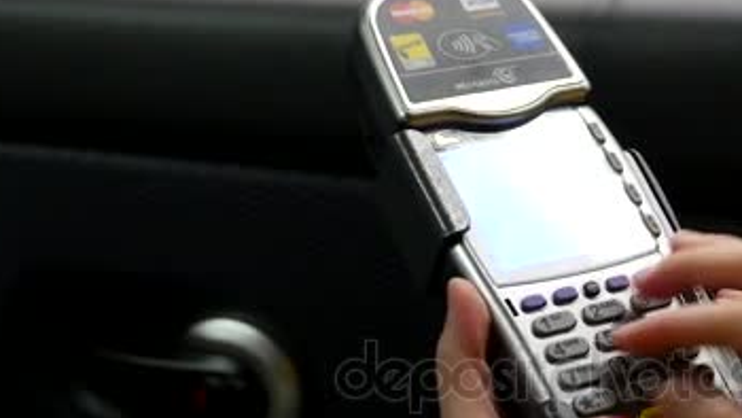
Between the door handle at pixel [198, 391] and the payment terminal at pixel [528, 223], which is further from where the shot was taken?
I'd go with the door handle.
